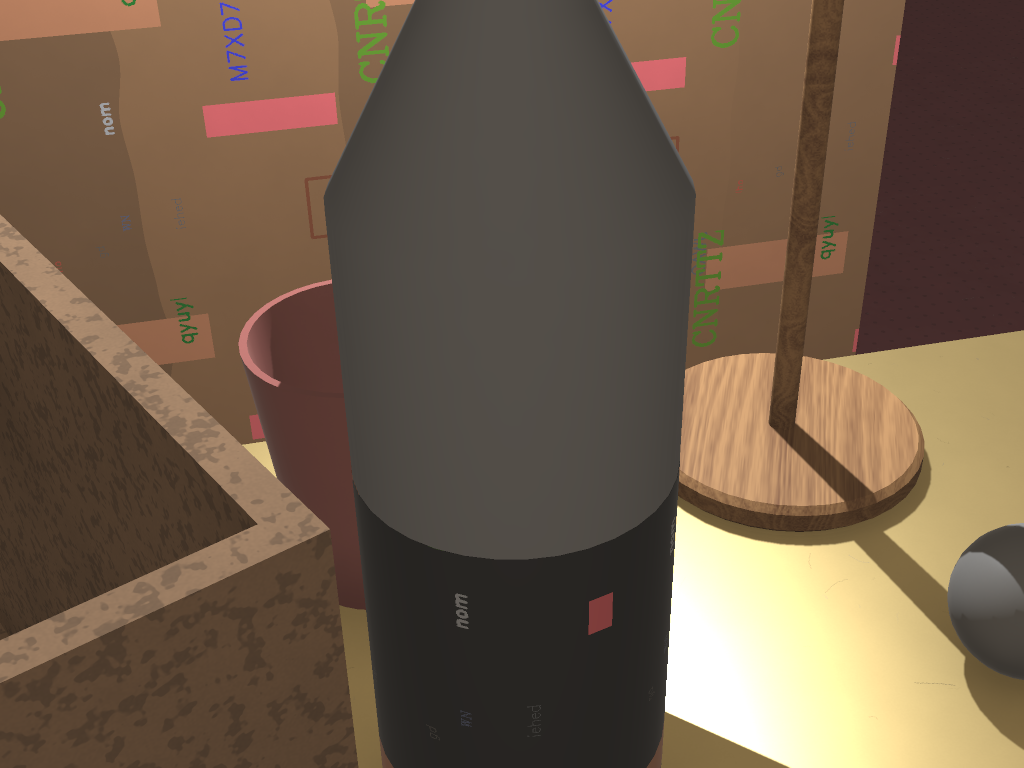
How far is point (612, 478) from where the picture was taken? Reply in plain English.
323 mm.
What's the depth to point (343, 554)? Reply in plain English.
Close to 521 mm.
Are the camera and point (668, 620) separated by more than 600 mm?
Nope.
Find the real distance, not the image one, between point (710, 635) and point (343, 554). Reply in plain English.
That's roughly 145 mm.
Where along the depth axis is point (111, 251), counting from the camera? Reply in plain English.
955 mm or so.
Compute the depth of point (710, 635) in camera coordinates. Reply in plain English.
Depth: 525 mm.
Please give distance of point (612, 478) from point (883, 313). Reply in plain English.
They're about 1801 mm apart.
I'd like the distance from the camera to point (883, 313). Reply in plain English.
Estimated at 2039 mm.
